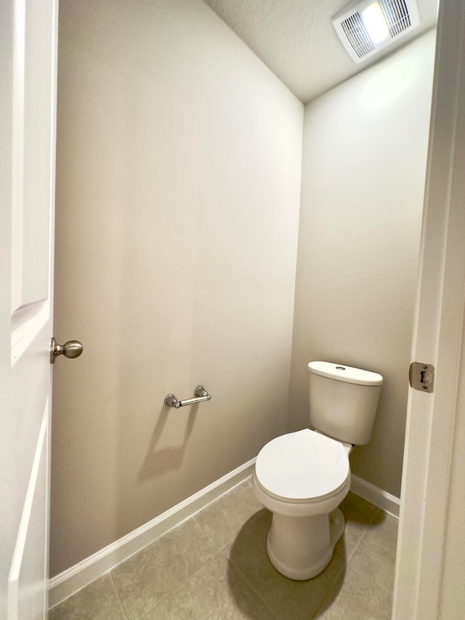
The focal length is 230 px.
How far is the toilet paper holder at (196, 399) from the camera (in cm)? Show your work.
Edges: (164, 404), (207, 392)
Physical span ~ 20.7 cm
Span in the image = sqrt((207 - 164)**2 + (404 - 392)**2) = 45 px
Depth = focal length * physical span / span in the image = 230 * 20.7 / 45 = 105.8 cm
